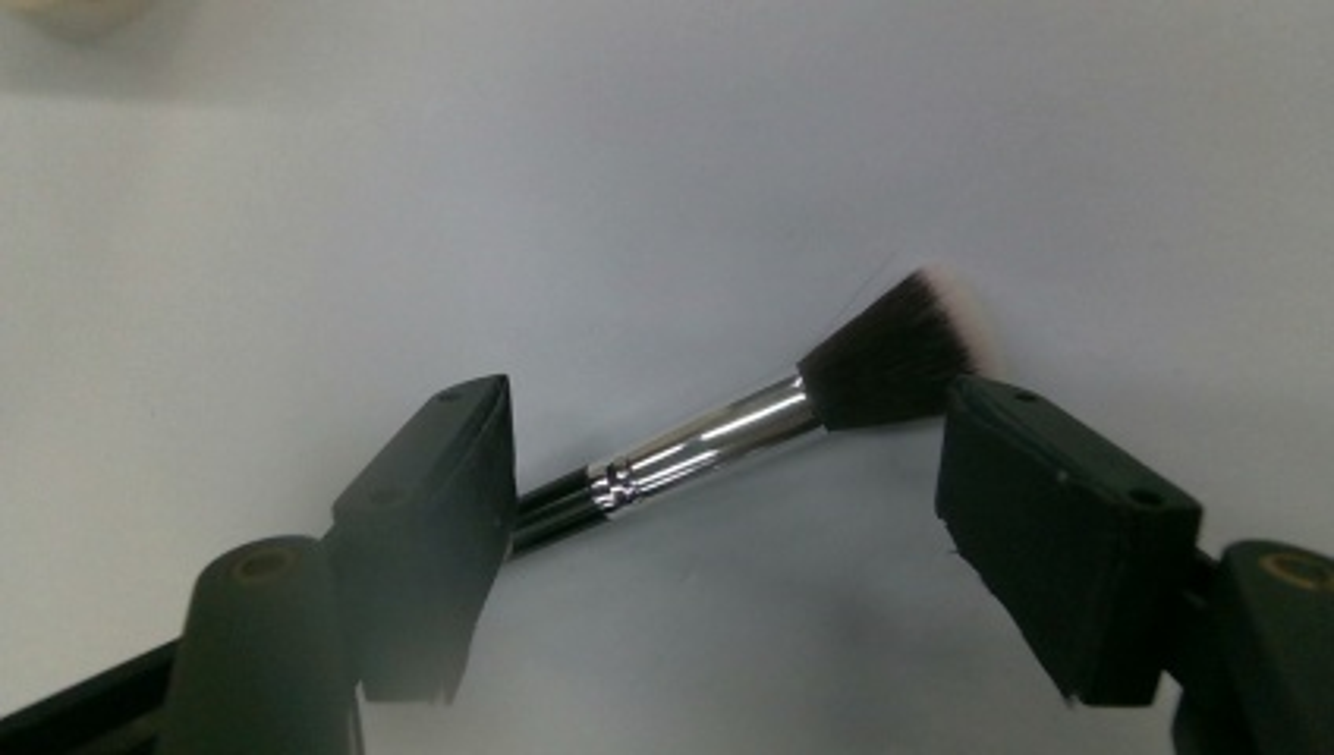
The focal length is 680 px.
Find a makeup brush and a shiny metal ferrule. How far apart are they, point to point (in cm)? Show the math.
Makeup brush: at (869, 382), depth ≈ 12.2 cm
Shiny metal ferrule: at (772, 416), depth ≈ 12.8 cm
Offset in the image plane ≈ 1.8 cm
Depth offset = 12.8 - 12.2 = 0.6 cm
Total distance = √(offset in the image plane² + depth offset²) = √(1.8² + 0.6²) = 1.9 cm
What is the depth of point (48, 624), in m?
0.19
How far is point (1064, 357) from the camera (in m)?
0.12
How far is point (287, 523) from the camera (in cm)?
16.7
